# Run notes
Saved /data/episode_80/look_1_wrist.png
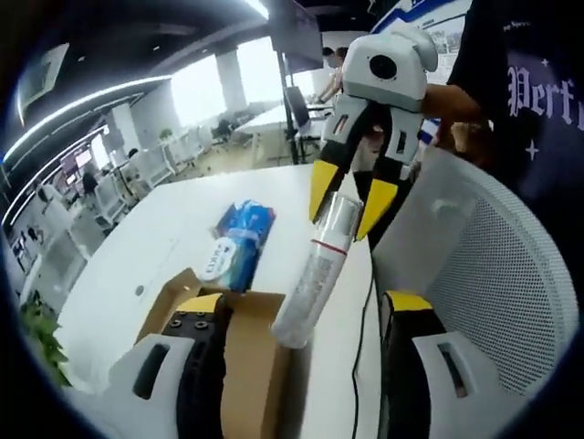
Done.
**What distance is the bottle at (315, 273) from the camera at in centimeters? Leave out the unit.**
12.2

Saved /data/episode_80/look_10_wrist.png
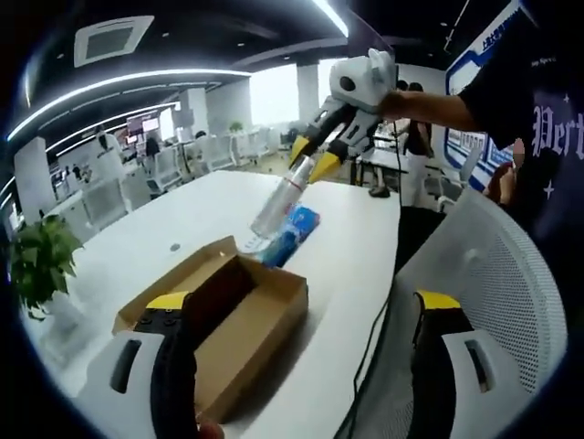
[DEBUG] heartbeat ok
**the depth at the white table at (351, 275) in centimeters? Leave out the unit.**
41.5

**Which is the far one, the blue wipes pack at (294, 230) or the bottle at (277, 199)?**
blue wipes pack

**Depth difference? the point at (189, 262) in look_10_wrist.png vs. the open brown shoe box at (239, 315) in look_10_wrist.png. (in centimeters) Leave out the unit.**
8.5

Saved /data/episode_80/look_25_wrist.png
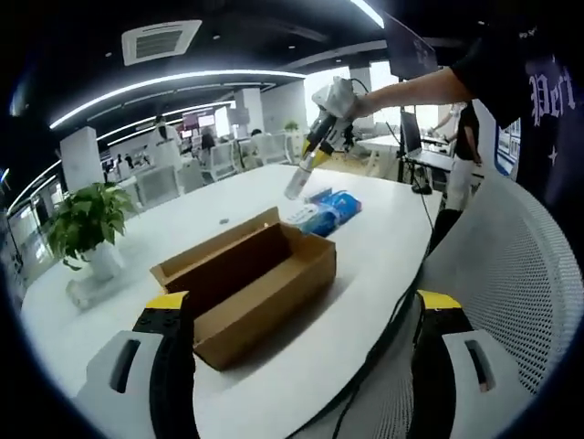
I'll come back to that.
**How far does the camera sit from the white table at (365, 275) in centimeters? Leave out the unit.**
37.6

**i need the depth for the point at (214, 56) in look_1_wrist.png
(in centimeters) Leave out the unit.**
348.4

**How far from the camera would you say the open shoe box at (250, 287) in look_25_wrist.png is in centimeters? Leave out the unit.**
37.0

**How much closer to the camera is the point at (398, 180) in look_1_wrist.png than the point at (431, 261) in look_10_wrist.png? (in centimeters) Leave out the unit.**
15.1

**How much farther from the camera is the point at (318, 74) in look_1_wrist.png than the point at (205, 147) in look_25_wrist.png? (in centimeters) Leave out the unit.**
113.2

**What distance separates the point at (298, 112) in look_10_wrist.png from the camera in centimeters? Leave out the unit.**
485.8

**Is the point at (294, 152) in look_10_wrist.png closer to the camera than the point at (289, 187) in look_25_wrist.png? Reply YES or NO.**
YES

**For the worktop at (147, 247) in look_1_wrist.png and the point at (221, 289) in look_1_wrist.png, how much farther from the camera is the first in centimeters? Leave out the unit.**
24.1

